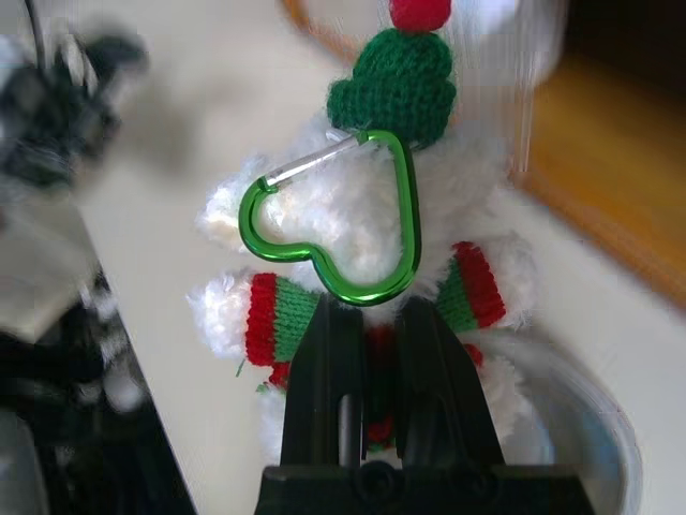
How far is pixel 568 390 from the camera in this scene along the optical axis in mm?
204

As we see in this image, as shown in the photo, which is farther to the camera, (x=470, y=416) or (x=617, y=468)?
(x=617, y=468)

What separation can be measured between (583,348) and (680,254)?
0.063 m

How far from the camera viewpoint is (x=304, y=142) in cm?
10.3

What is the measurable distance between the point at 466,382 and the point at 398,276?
2.5 centimetres

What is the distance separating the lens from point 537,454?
19.9 cm

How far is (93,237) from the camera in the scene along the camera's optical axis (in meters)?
0.354

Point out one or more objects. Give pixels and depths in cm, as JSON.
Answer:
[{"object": "green clip", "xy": [331, 220], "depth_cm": 9.0}]

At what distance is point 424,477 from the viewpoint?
6.0 cm

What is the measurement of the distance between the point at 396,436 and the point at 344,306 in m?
0.029

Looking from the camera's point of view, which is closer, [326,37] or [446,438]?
[446,438]

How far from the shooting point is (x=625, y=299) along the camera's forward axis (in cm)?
21.0

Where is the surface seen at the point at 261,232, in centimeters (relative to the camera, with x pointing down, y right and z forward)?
(-0.6, -1.8, 9.8)

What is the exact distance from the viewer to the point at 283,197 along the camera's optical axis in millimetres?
96

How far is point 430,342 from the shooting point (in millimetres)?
83

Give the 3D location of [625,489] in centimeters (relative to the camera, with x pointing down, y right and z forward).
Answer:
(9.9, 12.2, 17.6)

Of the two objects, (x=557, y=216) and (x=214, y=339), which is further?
(x=557, y=216)

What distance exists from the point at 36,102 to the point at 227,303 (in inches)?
9.52
